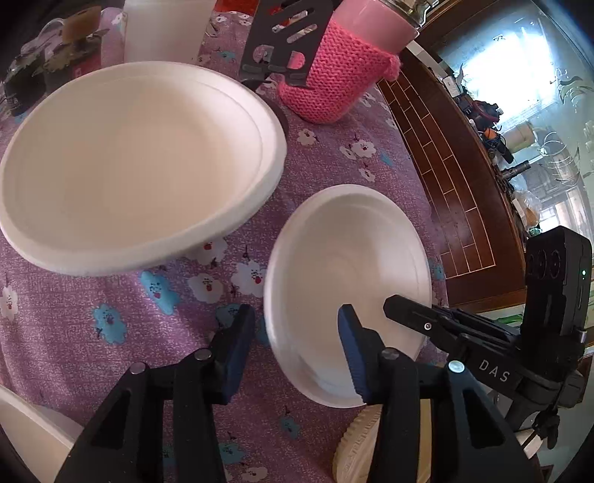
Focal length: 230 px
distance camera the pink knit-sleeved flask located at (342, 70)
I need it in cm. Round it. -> Estimated at 14 centimeters.
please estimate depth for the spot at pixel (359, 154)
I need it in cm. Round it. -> Around 22 centimeters.
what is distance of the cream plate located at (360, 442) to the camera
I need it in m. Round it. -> It's roughly 0.11 meters from the lens.
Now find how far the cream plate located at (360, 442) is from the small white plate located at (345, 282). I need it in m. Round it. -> I get 0.12 meters.
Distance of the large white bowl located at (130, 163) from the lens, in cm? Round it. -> About 11 centimeters.
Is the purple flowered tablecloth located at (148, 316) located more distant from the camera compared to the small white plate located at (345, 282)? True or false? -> False.
